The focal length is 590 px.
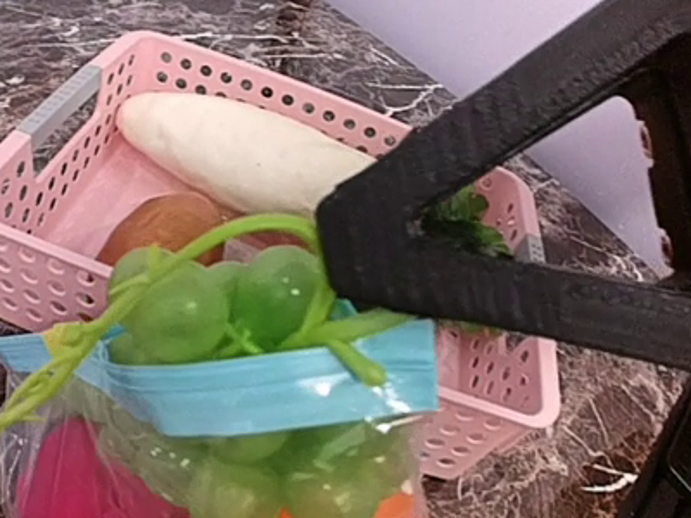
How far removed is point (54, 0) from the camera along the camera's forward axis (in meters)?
0.529

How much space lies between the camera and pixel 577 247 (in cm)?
53.8

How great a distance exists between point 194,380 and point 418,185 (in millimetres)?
48

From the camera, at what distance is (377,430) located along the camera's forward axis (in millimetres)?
104

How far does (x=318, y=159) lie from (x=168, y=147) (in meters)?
0.092

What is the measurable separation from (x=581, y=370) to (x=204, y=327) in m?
0.383

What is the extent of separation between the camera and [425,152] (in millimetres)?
85

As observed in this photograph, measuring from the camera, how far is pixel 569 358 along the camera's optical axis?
420mm

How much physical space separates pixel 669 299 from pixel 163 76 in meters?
0.386

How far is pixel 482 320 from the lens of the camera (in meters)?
0.083

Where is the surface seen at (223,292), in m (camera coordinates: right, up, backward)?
(-0.022, -0.006, -0.104)

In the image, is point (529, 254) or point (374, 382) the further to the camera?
point (529, 254)

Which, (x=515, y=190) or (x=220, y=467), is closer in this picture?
(x=220, y=467)

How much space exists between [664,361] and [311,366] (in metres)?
0.053

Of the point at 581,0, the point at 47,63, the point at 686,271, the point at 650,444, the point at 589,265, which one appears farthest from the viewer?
the point at 581,0

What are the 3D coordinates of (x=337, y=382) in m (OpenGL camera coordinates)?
(-0.001, -0.020, -0.093)

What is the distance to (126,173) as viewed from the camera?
0.384m

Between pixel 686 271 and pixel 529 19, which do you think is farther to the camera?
pixel 529 19

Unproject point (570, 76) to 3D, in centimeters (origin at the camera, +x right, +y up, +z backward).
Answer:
(3.0, 2.5, -7.4)

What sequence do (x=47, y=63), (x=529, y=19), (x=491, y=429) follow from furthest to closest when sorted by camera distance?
1. (x=529, y=19)
2. (x=47, y=63)
3. (x=491, y=429)

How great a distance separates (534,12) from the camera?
64.6 cm

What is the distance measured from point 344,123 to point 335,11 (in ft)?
1.358

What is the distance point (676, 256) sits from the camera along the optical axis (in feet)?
0.305
